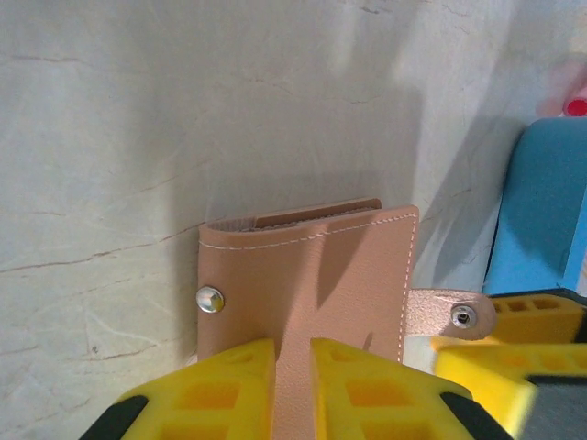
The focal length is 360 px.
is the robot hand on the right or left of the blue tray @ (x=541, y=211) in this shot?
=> left
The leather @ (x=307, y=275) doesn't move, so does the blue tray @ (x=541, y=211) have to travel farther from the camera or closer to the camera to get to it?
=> closer
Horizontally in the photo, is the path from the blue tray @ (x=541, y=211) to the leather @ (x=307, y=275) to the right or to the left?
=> left
